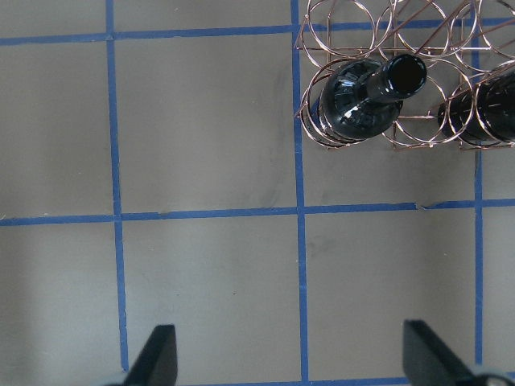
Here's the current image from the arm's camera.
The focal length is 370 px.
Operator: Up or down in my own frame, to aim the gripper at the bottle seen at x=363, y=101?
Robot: Up.
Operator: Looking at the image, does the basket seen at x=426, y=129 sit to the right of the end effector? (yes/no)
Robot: Yes.
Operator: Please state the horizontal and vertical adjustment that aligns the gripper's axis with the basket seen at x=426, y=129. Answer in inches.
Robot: 8.1 inches right, 4.4 inches up.
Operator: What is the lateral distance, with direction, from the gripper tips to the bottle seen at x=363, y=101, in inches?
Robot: 2.8 inches right.
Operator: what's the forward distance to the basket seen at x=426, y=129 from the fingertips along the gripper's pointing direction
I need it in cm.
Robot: 34.1 centimetres.
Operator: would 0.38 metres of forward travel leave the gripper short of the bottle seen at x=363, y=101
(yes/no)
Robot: No.
